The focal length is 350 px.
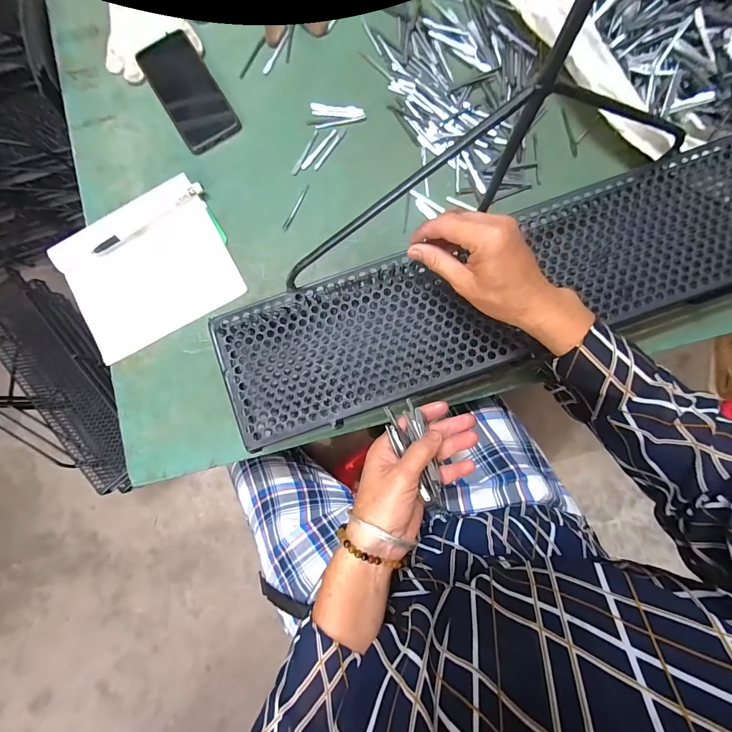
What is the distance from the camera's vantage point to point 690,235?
0.358 m

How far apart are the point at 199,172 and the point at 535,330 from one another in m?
0.455

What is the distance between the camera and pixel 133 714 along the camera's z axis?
1000mm

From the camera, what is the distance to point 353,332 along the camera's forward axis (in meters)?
0.362

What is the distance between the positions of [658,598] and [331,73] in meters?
0.632

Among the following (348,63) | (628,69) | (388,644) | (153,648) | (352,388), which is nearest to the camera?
(388,644)

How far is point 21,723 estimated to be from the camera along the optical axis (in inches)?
39.11

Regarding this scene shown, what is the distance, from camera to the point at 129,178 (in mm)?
466

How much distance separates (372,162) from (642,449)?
43.0 cm

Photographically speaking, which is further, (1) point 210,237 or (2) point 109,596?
(2) point 109,596

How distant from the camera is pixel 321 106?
1.526ft

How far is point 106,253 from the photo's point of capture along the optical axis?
1.430 ft

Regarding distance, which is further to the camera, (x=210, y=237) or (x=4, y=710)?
(x=4, y=710)

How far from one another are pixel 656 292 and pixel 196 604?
1.265m

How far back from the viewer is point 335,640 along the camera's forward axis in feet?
0.884

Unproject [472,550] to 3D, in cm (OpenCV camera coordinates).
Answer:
(10.5, 18.3, 34.7)

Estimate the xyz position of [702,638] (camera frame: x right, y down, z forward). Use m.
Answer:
(0.179, 0.144, 0.186)

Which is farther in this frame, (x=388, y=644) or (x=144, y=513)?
(x=144, y=513)

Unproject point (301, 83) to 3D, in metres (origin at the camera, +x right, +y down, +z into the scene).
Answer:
(-0.086, -0.377, 0.468)

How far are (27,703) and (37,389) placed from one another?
36.58 inches

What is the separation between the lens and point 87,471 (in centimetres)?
84.1

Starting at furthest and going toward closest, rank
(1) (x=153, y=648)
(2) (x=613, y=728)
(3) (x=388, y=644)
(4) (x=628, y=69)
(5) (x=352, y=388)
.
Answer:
(1) (x=153, y=648) > (4) (x=628, y=69) > (5) (x=352, y=388) > (3) (x=388, y=644) > (2) (x=613, y=728)

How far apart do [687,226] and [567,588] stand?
1.211ft
